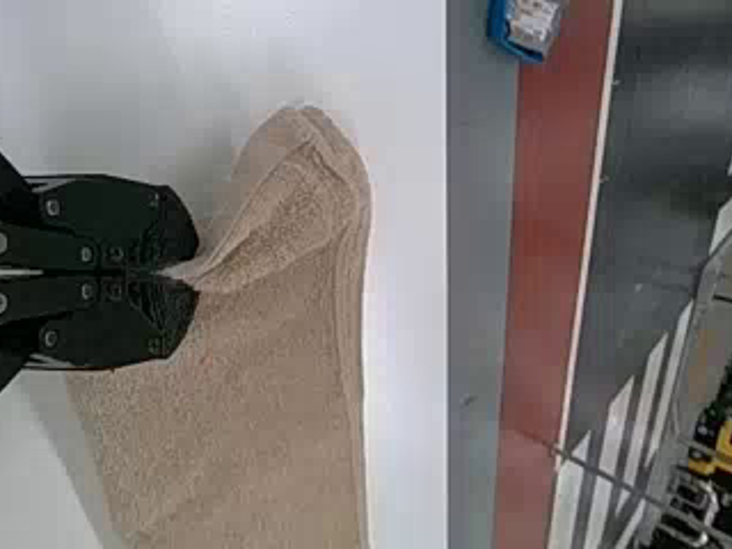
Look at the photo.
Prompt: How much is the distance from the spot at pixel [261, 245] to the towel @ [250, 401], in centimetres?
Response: About 9.0 cm, straight-line.

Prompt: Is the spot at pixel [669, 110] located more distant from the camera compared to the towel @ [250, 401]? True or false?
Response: True

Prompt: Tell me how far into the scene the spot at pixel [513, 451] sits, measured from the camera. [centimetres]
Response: 283.7 cm.

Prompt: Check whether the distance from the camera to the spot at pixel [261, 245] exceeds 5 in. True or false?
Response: True

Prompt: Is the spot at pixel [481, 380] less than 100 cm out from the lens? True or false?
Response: False

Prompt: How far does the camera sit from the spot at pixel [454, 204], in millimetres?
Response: Around 1788 mm.

